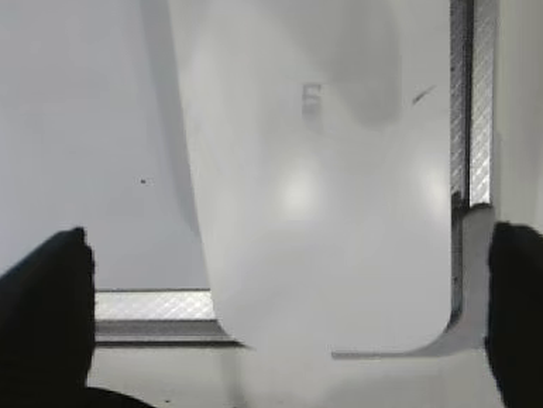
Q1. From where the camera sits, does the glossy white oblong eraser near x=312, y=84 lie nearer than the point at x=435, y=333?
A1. Yes

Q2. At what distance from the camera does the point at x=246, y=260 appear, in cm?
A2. About 18.3 centimetres

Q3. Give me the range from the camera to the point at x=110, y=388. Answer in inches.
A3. About 10.2 inches

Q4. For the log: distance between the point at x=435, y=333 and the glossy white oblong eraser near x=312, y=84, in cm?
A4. About 7.7 centimetres

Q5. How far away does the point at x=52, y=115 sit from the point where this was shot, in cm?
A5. About 20.4 centimetres

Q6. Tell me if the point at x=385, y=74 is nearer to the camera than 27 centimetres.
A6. Yes

